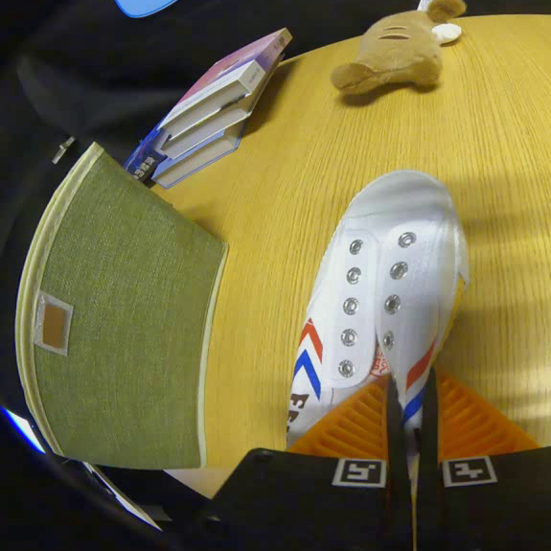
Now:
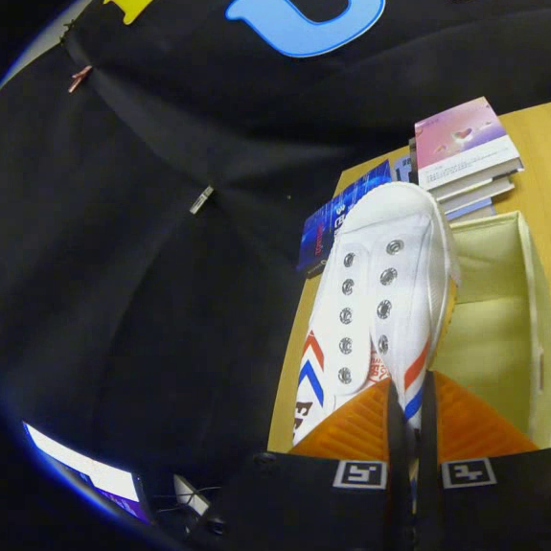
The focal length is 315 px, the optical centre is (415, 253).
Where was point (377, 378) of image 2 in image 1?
moved
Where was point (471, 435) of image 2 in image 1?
on the gripper
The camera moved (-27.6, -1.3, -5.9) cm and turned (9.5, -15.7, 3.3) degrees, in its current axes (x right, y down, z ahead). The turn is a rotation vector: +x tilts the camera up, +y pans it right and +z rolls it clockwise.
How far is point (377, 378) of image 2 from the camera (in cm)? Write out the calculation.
Same point in image 1: it moved, so can't triangulate
Estimated depth ≈ 13.4 cm
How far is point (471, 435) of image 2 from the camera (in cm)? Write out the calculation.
Same point in image 1: it moves with the camera, so can't triangulate
Estimated depth ≈ 8.9 cm
